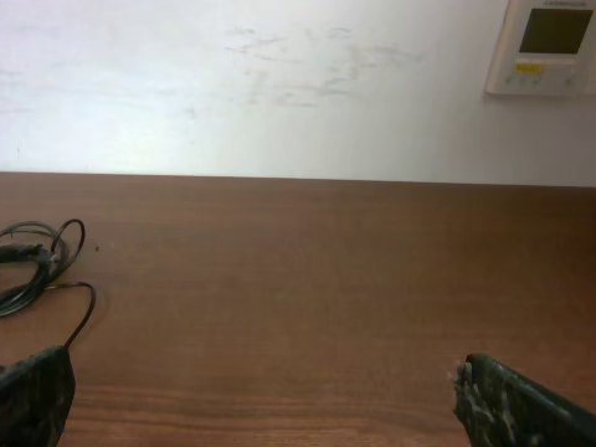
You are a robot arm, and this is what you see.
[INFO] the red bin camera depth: no red bin visible
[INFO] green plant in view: nope
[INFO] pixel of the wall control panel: (571,49)
